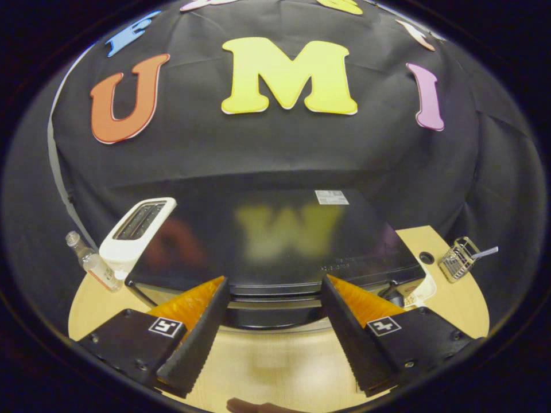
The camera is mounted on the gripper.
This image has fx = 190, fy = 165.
closer to viewer the black toaster oven located at (276, 240) vs the white toaster located at (136, 232): black toaster oven
the point at (177, 258) observed depth (m): 0.172
viewer distance to the point at (140, 236) (m): 0.255
distant one of the point at (279, 223), the point at (305, 177): point at (305, 177)
the point at (218, 196) depth from viewpoint (m): 0.305
proximity winner the point at (284, 170) vs the point at (366, 217): point at (366, 217)
3D dist the point at (140, 236) to the black toaster oven located at (276, 240) (m): 0.246
distance the white toaster located at (136, 232) to the point at (177, 258) (m): 0.178
